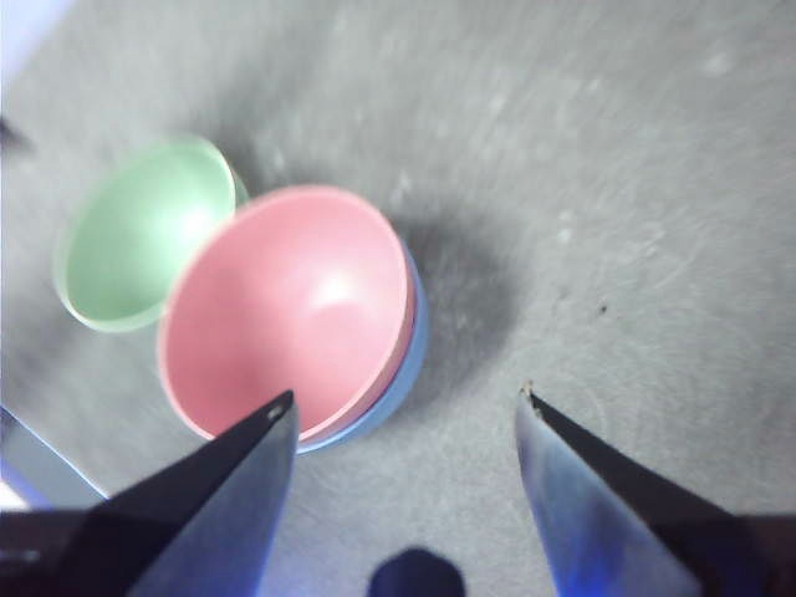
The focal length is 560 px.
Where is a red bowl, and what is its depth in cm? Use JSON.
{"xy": [287, 306], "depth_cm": 38.5}
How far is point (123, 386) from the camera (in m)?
0.441
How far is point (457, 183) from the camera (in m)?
0.401
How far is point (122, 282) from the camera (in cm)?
43.1
